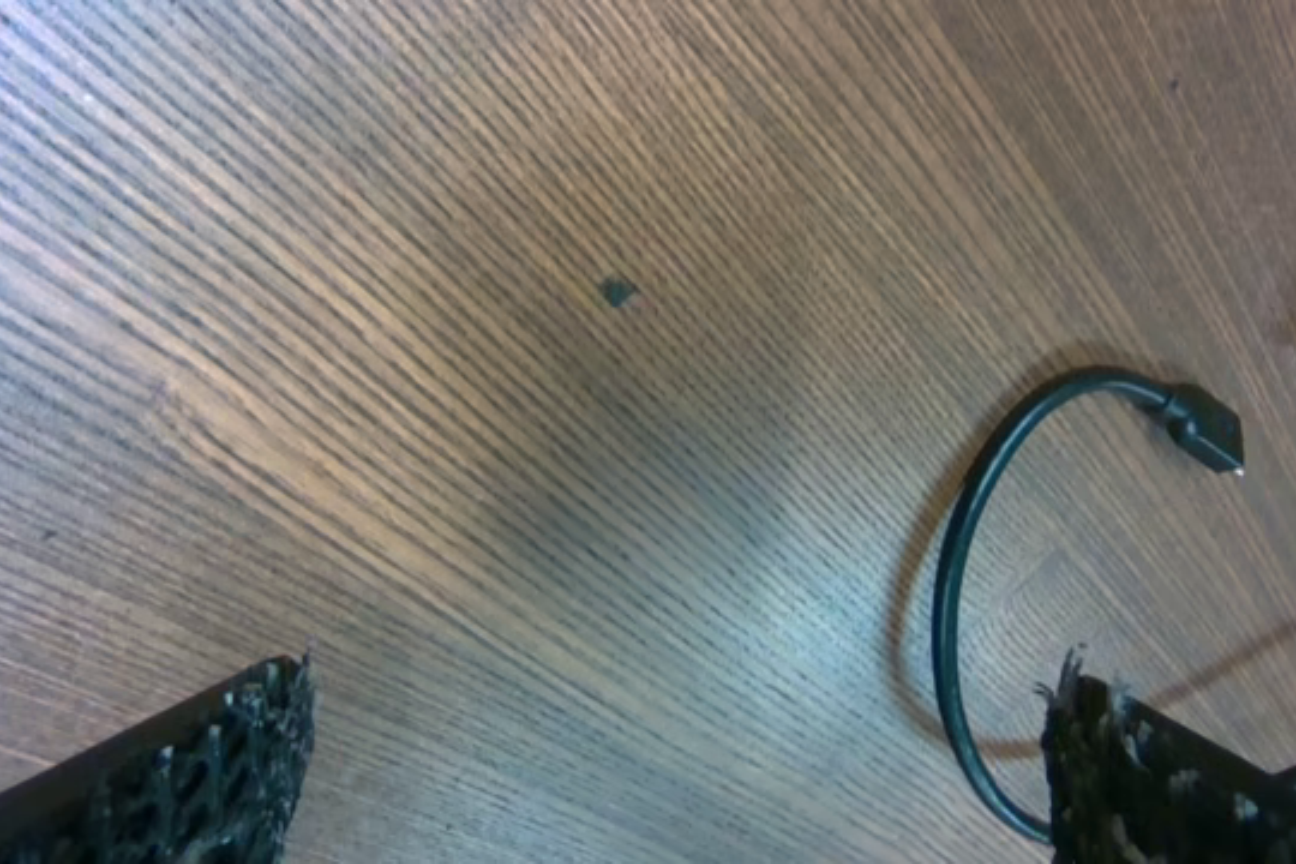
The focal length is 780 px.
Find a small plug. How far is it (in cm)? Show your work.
Location: (1203, 423)
Edges: (1190, 455), (1225, 406)
Span in the image = √((1225 - 1190)² + (455 - 406)²) = 60 px
Actual span ≈ 1.5 cm
Distance = focal length · actual span / span in the image = 780 · 1.5 / 60 = 19.5 cm
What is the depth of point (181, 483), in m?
0.119
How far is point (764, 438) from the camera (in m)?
0.152
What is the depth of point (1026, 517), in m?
0.185
